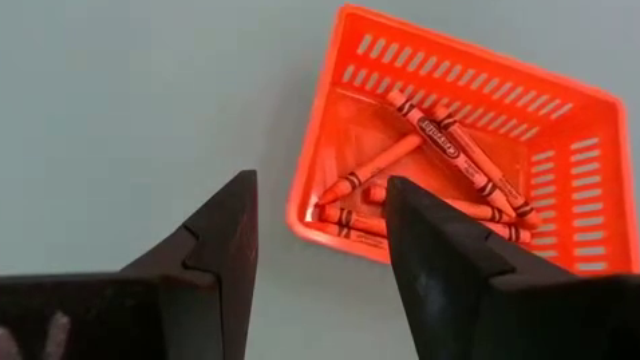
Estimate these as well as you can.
To get closer to the orange crayon located at [394, 153], which way should the gripper slide sideways in the camera's view, right or left?
Answer:
Right
To get the orange crayon located at [394, 153] closer to the gripper, should someone slide it left or right in the camera image?
Answer:
Left
